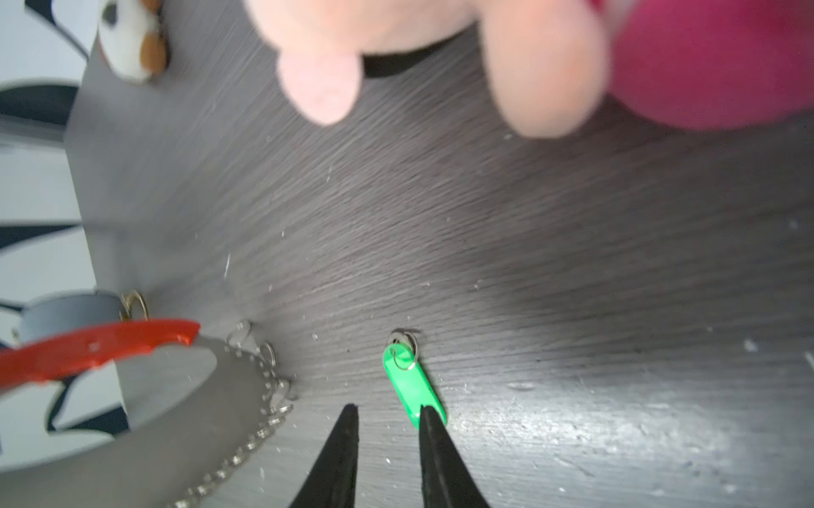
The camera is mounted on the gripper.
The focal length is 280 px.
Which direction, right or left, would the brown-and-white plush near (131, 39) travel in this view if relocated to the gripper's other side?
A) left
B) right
B)
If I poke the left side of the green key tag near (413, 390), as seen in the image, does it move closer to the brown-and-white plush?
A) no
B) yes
A)
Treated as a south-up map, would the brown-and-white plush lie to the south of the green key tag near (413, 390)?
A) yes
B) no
A)
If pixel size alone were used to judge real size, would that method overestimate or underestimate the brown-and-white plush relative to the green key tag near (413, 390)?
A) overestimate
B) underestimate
B)
